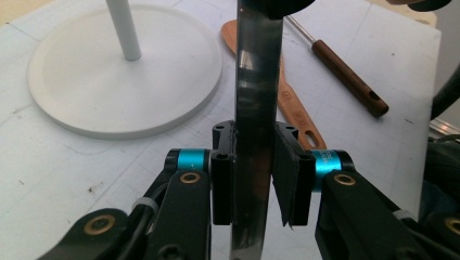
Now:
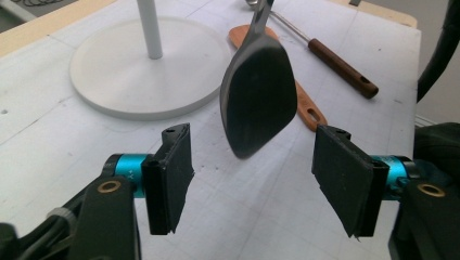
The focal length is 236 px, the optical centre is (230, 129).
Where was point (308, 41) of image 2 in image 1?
[313, 42]
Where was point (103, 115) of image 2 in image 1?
[66, 131]
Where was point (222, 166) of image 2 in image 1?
hidden
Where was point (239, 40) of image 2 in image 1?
[232, 38]
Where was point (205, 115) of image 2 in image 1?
[186, 134]
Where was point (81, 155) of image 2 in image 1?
[35, 184]
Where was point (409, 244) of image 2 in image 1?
on the gripper
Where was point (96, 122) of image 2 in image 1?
[56, 141]
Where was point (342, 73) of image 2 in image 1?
[348, 84]
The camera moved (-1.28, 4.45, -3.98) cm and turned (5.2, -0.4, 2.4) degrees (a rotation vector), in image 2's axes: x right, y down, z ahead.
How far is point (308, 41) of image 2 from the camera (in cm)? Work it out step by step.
In image 1: (313, 42)
Lens distortion: small
Without the rotation = (313, 42) rotated by (-5.2, 0.4, -2.4) degrees = (309, 62)
Disparity in y = 62 − 41 = 21 px
Pixels from centre = 62 − 129 = -67 px
Depth = (focal length × move down − pixels from centre × move ahead) / disparity = (236 × 4.45 − (-67) × (-3.98)) / 21 = (1050.2 − 266.66) / 21 = 783.54 / 21 = 37.3 cm
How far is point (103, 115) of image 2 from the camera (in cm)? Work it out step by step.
In image 1: (66, 131)
Lens distortion: small
Without the rotation = (66, 131) rotated by (-5.2, 0.4, -2.4) degrees = (68, 159)
Disparity in y = 159 − 115 = 44 px
Pixels from centre = 159 − 129 = 30 px
Depth = (focal length × move down − pixels from centre × move ahead) / disparity = (236 × 4.45 − 30 × (-3.98)) / 44 = (1050.2 − (-119.4)) / 44 = 1169.6 / 44 = 26.6 cm
